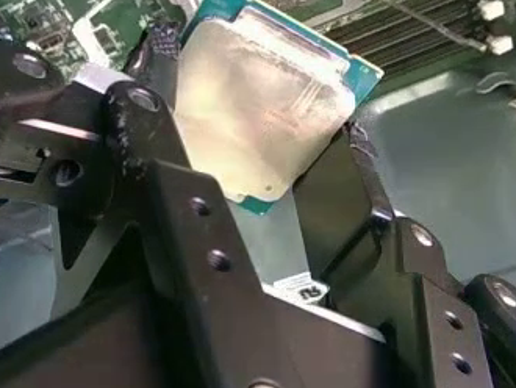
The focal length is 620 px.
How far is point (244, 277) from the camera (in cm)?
7.8
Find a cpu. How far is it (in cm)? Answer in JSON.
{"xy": [261, 108], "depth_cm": 14.4}
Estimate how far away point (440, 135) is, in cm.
29.2
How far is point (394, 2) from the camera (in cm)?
29.5
